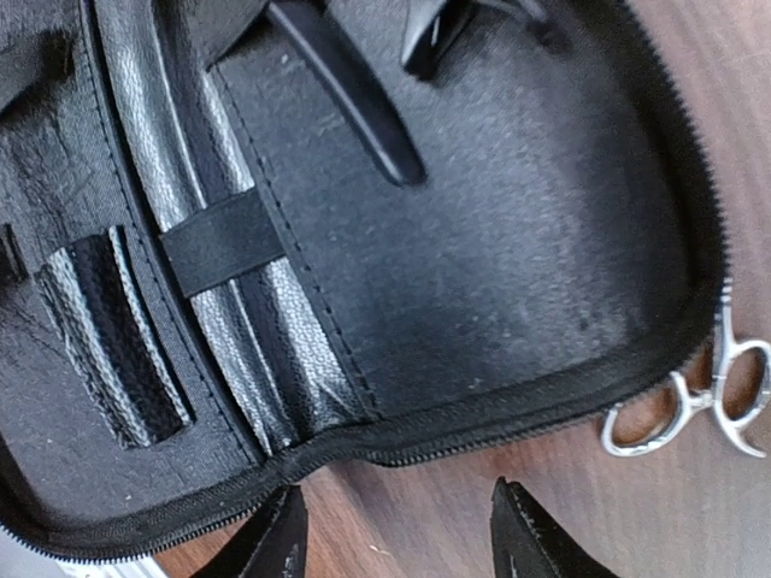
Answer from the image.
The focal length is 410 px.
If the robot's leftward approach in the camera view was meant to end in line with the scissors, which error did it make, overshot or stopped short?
overshot
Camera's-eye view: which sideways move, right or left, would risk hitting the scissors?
right
